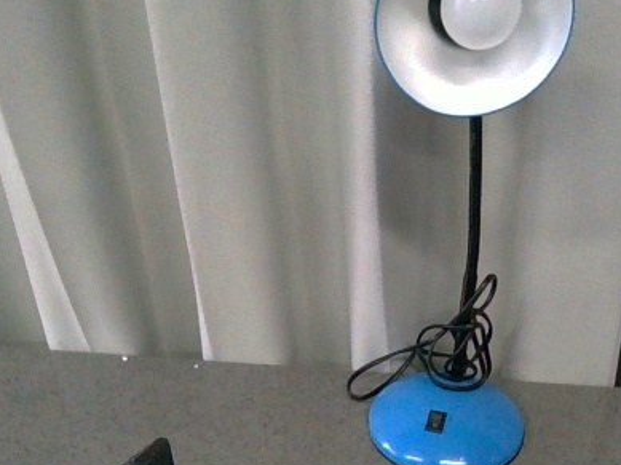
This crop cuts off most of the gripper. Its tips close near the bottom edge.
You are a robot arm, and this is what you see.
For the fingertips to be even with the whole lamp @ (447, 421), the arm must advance 34.7 cm.
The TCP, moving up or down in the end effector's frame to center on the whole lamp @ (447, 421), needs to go 27.8 cm down.
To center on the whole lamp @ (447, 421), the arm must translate right.
